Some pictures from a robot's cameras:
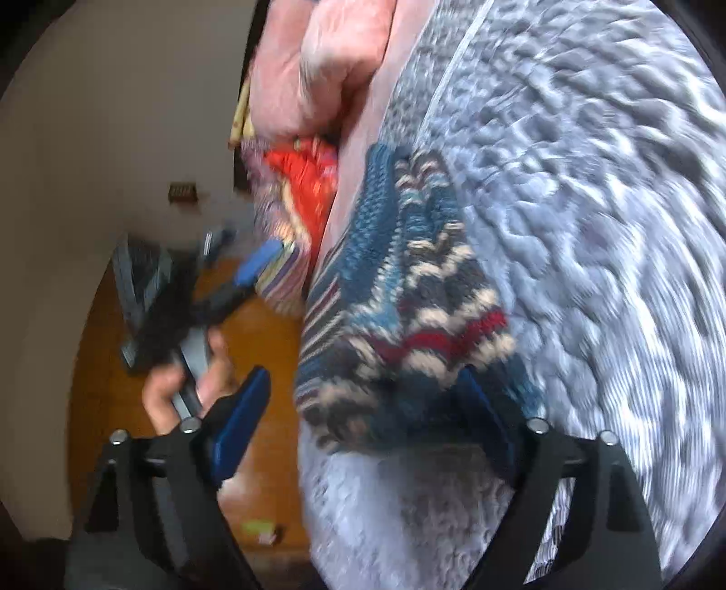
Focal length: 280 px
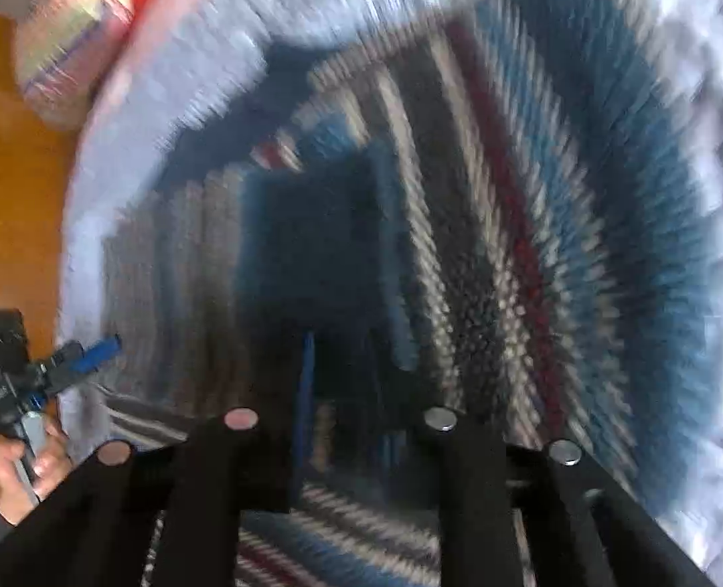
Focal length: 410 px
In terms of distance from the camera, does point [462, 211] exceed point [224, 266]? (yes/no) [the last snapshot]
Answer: No.
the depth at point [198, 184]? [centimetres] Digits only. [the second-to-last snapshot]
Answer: 172.6
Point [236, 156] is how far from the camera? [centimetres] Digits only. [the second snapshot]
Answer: 24.2
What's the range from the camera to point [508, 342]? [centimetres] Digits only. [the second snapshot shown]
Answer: 12.4
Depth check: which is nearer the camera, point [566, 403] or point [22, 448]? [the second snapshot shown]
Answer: point [566, 403]
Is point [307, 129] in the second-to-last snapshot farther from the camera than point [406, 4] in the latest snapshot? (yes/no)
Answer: Yes.
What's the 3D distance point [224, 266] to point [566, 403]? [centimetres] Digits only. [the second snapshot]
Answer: 20.1
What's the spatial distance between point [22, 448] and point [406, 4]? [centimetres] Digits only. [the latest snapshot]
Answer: 44.0
